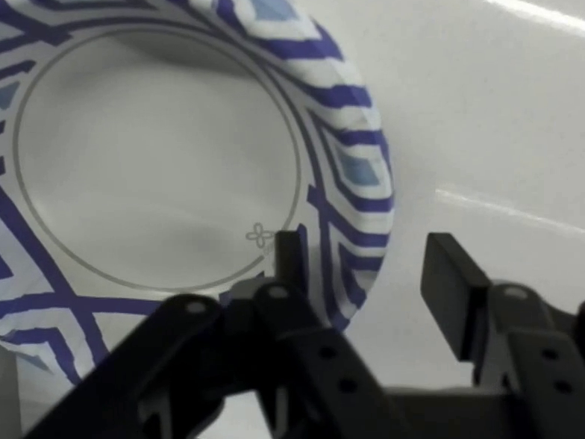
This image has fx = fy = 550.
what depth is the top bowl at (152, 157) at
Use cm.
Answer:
I'd estimate 19.0 cm.
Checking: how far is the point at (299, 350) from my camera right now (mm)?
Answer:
Roughly 98 mm from the viewpoint.
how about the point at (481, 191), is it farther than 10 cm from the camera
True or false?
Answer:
true
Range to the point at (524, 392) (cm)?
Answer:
It's 8.9 cm away.
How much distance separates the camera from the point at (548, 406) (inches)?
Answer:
Roughly 3.3 in.
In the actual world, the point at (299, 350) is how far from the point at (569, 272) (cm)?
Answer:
They're about 15.8 cm apart.
